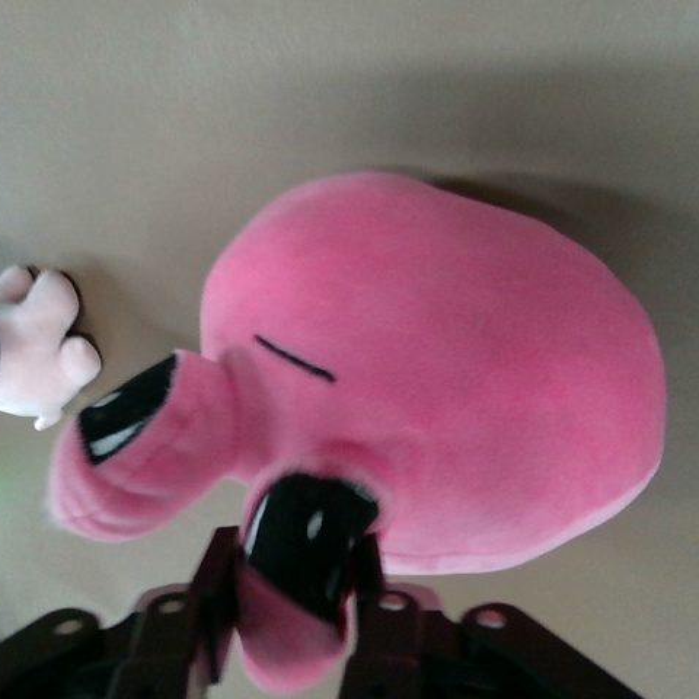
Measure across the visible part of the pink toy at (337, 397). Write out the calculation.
Real size ≈ 13.5 cm
Edge pixels: (207, 281), (522, 563)
Size in pixels = √((522 - 207)² + (563 - 281)²) = 423 px
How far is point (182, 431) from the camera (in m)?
0.154
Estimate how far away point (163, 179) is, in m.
0.360
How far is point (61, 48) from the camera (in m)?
0.359
